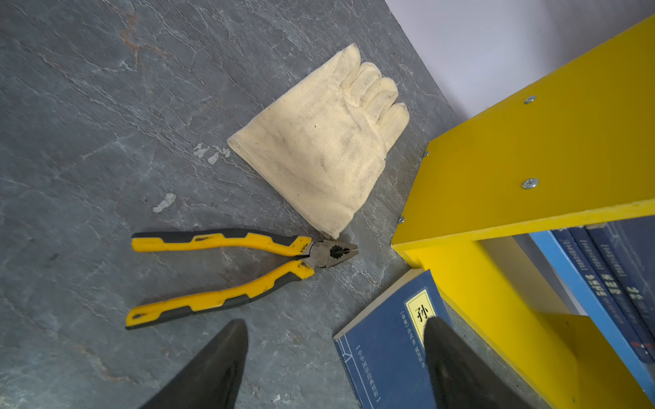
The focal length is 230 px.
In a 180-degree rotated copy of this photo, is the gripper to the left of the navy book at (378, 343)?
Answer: no
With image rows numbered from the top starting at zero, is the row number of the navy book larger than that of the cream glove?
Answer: yes
